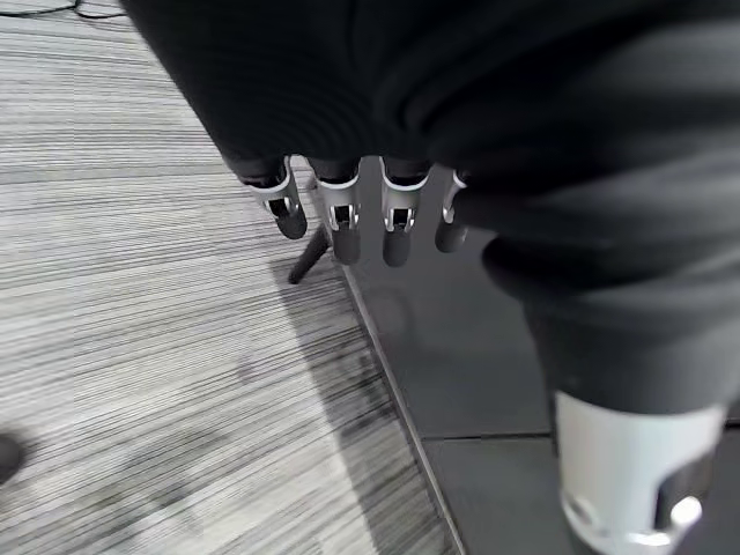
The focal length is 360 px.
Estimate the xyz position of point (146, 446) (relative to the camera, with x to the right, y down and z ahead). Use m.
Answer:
(-0.324, 0.202, 0.503)

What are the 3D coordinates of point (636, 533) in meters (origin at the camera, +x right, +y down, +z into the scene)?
(0.056, 0.050, 0.078)

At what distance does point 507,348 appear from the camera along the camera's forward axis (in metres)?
0.317

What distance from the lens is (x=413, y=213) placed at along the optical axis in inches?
6.74

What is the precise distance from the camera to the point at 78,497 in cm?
45.2

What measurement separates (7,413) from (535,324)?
24.93 inches

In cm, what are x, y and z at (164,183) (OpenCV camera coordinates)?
(-37.3, -20.7, 62.8)

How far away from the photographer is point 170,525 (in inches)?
19.31

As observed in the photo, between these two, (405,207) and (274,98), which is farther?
(405,207)

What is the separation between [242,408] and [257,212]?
36.5 centimetres

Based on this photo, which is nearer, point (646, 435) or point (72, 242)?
point (646, 435)

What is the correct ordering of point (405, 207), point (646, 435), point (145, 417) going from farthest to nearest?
point (145, 417), point (405, 207), point (646, 435)

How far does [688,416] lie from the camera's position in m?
0.060

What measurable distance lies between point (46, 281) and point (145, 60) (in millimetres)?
462

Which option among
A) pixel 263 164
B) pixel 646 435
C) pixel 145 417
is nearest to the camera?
pixel 646 435

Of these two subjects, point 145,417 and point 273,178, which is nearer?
point 273,178

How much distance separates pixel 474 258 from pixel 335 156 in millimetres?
256

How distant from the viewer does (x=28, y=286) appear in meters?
0.493

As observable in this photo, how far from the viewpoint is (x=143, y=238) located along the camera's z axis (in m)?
0.585

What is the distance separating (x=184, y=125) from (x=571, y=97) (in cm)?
80.3

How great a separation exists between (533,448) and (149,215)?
2.131 ft

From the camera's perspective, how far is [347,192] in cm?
15.0

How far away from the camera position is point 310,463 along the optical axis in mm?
604
